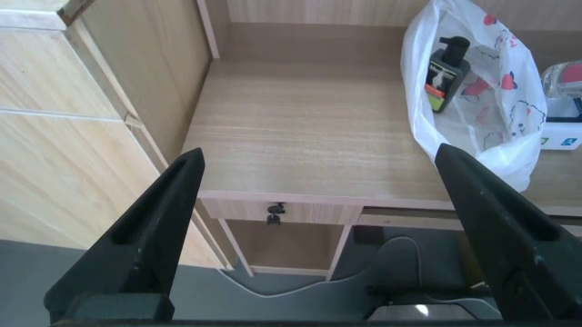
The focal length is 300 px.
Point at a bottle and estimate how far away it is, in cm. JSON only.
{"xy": [449, 67], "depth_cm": 49.8}
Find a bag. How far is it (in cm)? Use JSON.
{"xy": [489, 122], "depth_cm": 54.3}
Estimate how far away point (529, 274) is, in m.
0.078
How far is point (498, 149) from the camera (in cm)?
40.7
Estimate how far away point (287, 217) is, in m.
0.584
